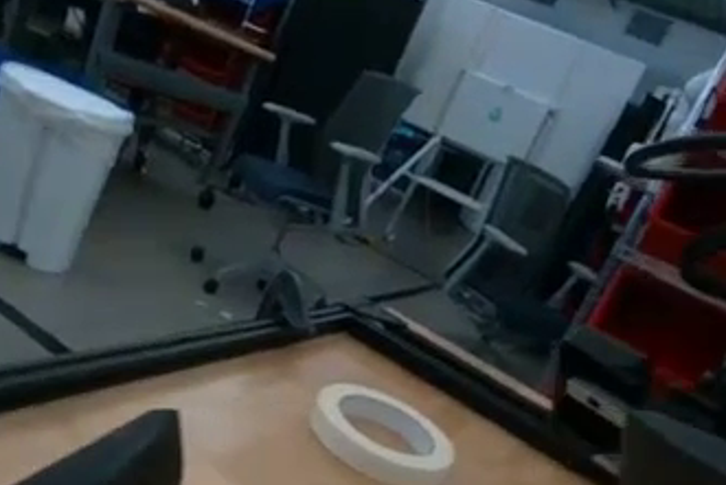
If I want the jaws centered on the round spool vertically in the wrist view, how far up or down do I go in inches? Down by 8.4 inches.
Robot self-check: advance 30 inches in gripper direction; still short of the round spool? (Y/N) N.
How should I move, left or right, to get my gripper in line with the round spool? Right.
